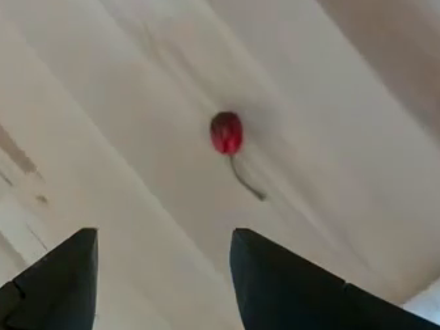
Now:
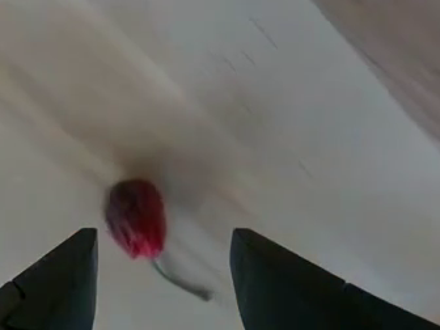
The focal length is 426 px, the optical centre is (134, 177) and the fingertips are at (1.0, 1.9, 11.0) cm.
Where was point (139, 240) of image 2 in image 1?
[228, 138]
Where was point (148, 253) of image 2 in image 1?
[231, 149]
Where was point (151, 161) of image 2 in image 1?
[238, 104]
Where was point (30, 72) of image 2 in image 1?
[182, 49]
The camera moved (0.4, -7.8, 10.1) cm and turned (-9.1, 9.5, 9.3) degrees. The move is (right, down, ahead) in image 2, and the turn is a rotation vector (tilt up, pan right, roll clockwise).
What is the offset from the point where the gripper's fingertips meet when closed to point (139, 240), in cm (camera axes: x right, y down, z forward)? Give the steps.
Match in image 1: (228, 138)
Lens distortion: small
Without the rotation = (228, 138) rotated by (9.1, -9.5, -9.3) degrees = (145, 61)
Parallax in y = 61 − 240 = -179 px
Pixels from centre = 61 − 177 = -116 px
Depth = (focal length × move down − pixels from centre × move ahead) / parallax = (426 × (-7.8) − (-116) × 10.1) / (-179) = (-3322.8 − (-1171.6)) / (-179) = -2151.2 / (-179) = 12.0 cm
Right of the camera = (x − centre x) × depth / focal length = (139 − 134) × 12.0 / 426 = 0.1 cm
Down from the camera = (y − centre y) × depth / focal length = (240 − 177) × 12.0 / 426 = 1.8 cm
Offset = (right, down, depth) − fingertips = (0.1, 1.8, 12.0) − (1.0, 1.9, 11.0) = (-0.9, -0.1, 1.0) cm
Between the fingers? maybe
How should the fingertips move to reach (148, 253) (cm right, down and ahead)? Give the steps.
Match in image 1: (231, 149)
Lens distortion: small
Without the rotation = (231, 149) rotated by (9.1, -9.5, -9.3) degrees = (149, 72)
Parallax in y = 72 − 253 = -181 px
Pixels from centre = 72 − 177 = -105 px
Depth = (focal length × move down − pixels from centre × move ahead) / parallax = (426 × (-7.8) − (-105) × 10.1) / (-181) = (-3322.8 − (-1060.5)) / (-181) = -2262.3 / (-181) = 12.5 cm
Right of the camera = (x − centre x) × depth / focal length = (148 − 134) × 12.5 / 426 = 0.4 cm
Down from the camera = (y − centre y) × depth / focal length = (253 − 177) × 12.5 / 426 = 2.2 cm
Offset = (right, down, depth) − fingertips = (0.4, 2.2, 12.5) − (1.0, 1.9, 11.0) = (-0.6, 0.3, 1.5) cm
Between the fingers? maybe
